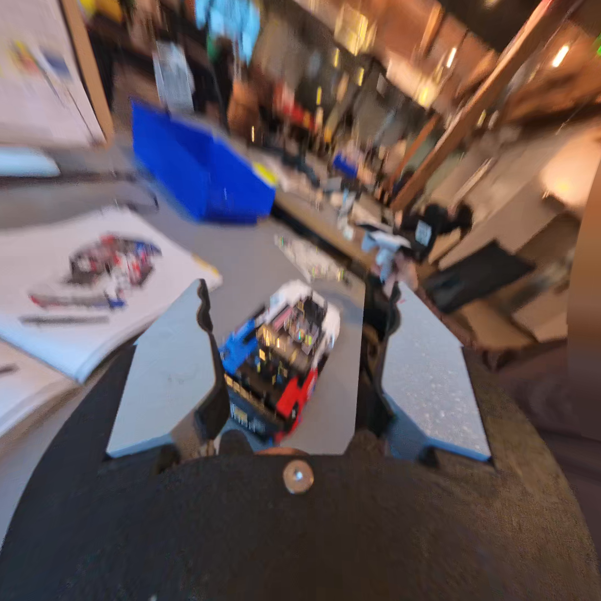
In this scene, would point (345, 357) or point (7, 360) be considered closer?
point (7, 360)

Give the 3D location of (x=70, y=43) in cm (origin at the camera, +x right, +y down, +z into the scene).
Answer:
(-32.9, -36.9, 36.1)

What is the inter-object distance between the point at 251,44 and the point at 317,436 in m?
6.04

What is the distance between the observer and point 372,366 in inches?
28.50

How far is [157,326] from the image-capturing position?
0.09 meters

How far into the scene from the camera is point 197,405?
0.219 ft

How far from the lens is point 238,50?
12.837 feet

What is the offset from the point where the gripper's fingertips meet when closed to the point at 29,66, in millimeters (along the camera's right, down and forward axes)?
(-342, -280, 166)

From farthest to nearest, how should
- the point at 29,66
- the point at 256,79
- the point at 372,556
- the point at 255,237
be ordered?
1. the point at 256,79
2. the point at 255,237
3. the point at 29,66
4. the point at 372,556

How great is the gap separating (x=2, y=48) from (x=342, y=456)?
539 millimetres

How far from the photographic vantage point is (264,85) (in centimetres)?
332.7

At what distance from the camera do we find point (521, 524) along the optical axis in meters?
0.05

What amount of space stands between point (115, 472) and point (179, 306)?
6.3cm

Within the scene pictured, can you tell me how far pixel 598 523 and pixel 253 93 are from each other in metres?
4.03

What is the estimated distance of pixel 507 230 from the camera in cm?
488.8

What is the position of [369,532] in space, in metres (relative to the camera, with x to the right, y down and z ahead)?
(0.012, 0.039, 0.043)

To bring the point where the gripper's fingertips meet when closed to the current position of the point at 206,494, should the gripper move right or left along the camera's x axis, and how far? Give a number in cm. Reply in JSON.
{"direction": "left", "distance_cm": 1.7}

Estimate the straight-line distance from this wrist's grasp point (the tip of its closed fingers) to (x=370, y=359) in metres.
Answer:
0.68

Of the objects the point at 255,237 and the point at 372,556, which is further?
the point at 255,237

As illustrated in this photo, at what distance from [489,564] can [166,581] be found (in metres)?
0.05

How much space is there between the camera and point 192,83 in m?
2.66

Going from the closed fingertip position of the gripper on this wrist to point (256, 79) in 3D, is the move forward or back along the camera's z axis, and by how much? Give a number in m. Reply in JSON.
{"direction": "forward", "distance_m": 3.103}

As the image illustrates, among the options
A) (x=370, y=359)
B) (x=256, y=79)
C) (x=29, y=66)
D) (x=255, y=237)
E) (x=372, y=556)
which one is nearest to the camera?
(x=372, y=556)

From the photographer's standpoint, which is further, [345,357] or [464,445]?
[345,357]

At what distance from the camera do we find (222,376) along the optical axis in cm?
7.6

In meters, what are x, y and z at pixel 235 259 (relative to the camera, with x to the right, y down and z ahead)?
(-0.131, -0.084, 0.510)

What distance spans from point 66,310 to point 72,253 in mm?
108
